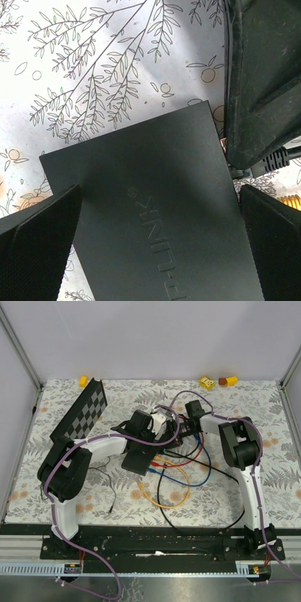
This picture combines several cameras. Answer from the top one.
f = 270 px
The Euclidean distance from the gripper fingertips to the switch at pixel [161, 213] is 1.5 cm.
